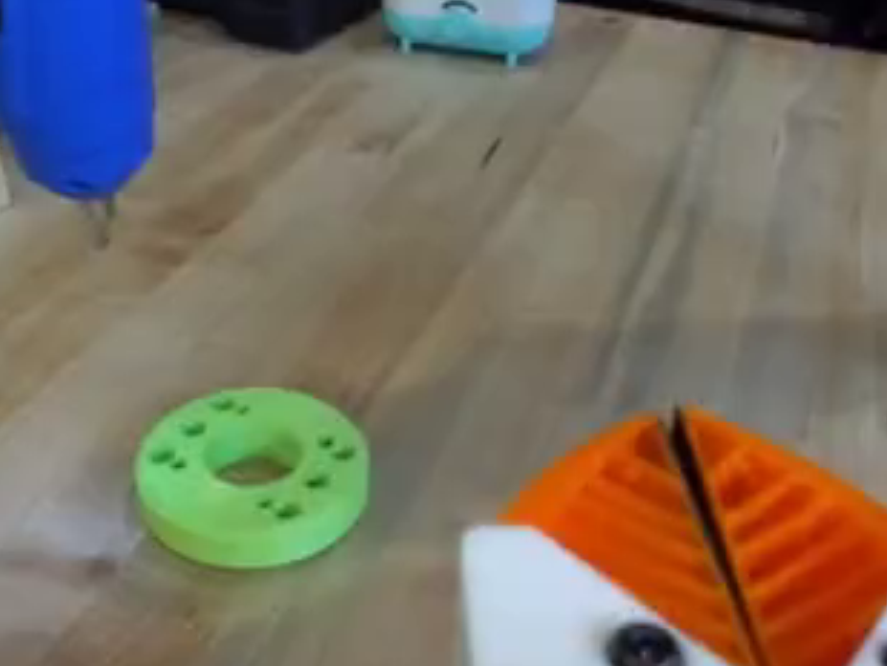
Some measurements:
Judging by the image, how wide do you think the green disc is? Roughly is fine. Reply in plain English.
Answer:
Something like 9 cm.
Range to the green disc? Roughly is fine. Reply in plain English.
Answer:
About 42 cm from the camera.
